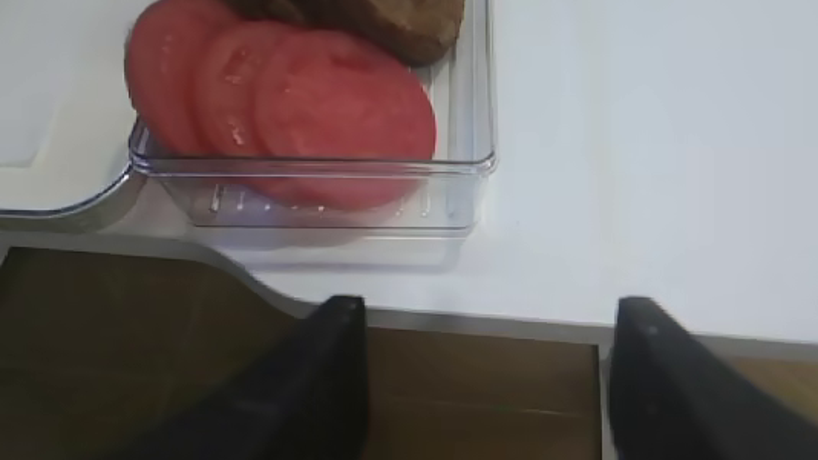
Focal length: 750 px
delta to the round red slice at (172, 36) (gripper frame) (inches; use signs: + is left and down and forward): [+4.7, -0.8, +7.2]
